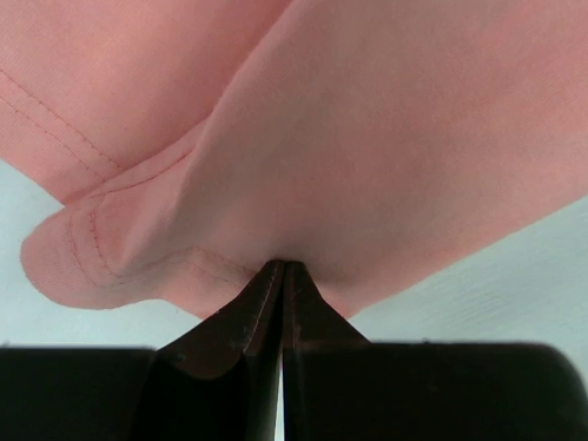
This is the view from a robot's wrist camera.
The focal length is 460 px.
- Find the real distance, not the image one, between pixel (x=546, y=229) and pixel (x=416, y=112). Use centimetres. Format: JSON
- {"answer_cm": 5.9}
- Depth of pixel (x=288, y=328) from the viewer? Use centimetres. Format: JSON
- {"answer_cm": 9.0}
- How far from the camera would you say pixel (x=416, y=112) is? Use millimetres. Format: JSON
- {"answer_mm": 109}
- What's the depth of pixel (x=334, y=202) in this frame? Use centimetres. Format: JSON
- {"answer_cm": 12.5}
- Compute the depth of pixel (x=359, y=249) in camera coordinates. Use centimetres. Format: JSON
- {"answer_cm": 13.5}
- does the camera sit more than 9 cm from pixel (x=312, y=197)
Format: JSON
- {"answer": true}
